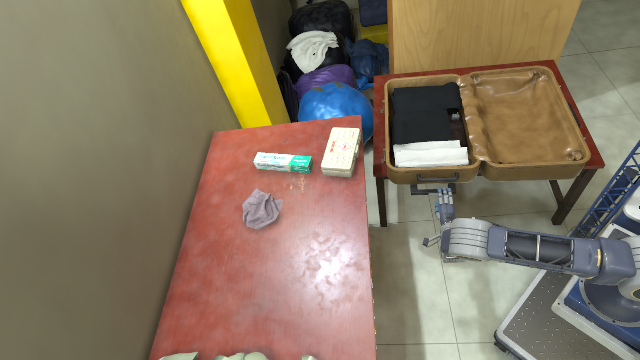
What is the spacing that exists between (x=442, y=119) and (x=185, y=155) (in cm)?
103.0

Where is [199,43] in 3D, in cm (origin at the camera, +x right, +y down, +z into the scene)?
(-47.7, -54.1, 143.1)

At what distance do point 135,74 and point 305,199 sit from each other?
2.025ft

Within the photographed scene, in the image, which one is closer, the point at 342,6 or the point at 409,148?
the point at 409,148

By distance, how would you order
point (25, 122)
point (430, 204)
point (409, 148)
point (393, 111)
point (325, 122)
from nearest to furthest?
1. point (25, 122)
2. point (325, 122)
3. point (409, 148)
4. point (393, 111)
5. point (430, 204)

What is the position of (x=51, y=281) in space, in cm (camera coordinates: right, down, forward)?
(-52.6, 19.9, 70.7)

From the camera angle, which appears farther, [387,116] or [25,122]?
[387,116]

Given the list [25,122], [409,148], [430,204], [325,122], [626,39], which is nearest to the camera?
[25,122]

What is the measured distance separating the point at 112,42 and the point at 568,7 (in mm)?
1869

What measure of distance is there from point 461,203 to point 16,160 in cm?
180.5

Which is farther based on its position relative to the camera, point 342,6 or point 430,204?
point 342,6

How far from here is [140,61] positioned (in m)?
1.048

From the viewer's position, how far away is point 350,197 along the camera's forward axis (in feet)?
3.783

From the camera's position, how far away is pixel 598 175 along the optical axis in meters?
1.857

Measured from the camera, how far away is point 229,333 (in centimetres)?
95.8

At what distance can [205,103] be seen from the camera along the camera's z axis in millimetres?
1435

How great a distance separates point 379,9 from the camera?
2802 mm

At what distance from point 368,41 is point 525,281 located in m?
1.882

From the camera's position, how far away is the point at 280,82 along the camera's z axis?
2.285 meters

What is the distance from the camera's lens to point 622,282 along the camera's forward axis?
78.2cm

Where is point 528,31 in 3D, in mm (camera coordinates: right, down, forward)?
(1007, -718, 1745)

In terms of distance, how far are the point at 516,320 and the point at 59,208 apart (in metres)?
1.490

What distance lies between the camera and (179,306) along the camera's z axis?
3.384 feet
